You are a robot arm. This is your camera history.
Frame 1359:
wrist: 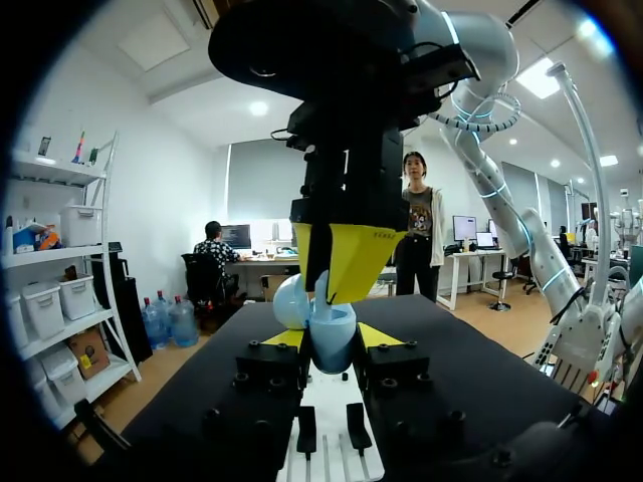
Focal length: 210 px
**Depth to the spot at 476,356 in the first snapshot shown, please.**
0.31 meters

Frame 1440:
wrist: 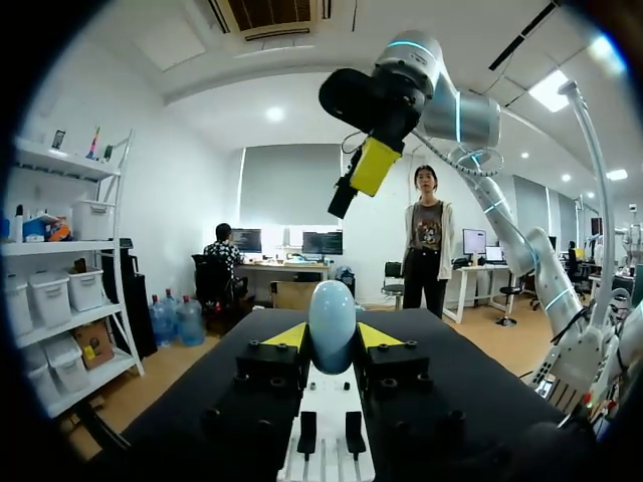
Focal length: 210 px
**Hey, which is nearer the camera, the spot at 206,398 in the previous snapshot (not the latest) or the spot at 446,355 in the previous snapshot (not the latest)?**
the spot at 206,398 in the previous snapshot (not the latest)

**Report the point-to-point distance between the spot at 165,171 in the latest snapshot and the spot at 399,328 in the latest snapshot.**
2.54 meters

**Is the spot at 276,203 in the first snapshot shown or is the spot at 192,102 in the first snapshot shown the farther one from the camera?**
the spot at 276,203 in the first snapshot shown

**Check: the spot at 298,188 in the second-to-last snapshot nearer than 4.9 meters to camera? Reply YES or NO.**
YES

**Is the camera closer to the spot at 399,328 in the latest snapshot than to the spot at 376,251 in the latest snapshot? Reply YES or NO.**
YES

